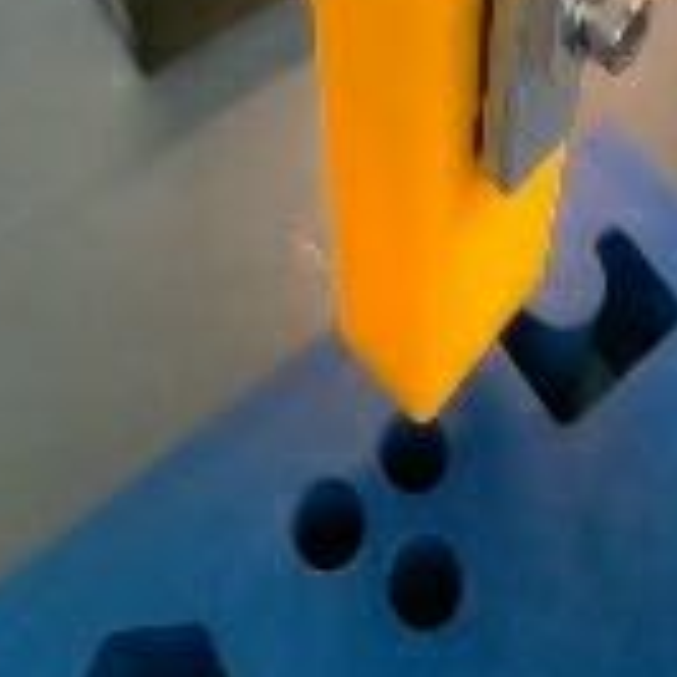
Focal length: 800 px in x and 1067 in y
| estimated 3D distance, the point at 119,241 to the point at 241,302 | 0.053 m |
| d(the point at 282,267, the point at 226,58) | 0.089 m |
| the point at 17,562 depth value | 0.262 m |
